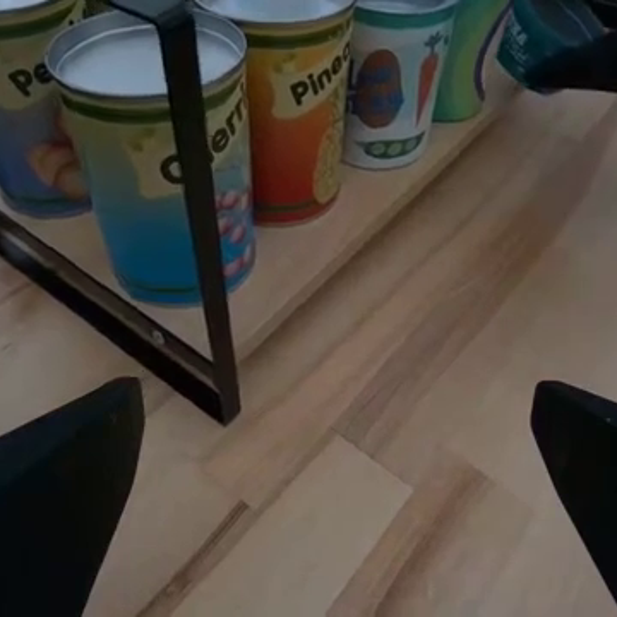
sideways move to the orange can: 1.1 cm left
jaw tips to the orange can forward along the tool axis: 13.0 cm
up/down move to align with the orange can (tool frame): 8.4 cm up
